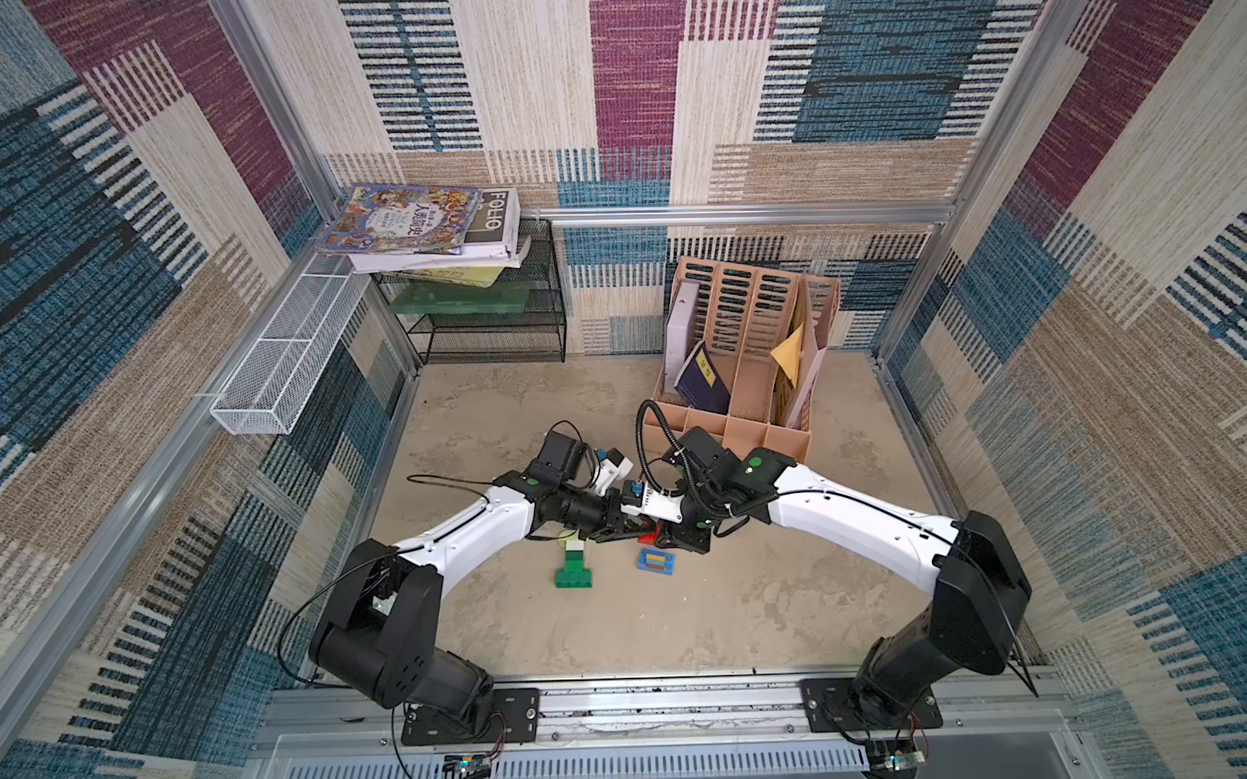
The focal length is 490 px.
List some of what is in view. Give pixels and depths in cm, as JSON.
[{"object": "long green lego brick", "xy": [565, 579], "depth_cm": 86.5}, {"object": "white book in organizer", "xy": [682, 322], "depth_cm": 99.7}, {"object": "yellow envelope", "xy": [788, 354], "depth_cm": 87.9}, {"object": "black wire shelf rack", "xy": [451, 320], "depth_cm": 116.9}, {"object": "dark purple book", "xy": [700, 383], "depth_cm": 104.3}]
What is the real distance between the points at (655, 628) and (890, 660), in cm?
36.4
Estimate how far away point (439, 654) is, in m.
0.55
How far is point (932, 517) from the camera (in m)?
0.48
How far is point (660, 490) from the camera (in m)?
0.70
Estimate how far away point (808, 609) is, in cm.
85.7
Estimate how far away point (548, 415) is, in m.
1.16
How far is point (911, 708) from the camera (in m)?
0.62
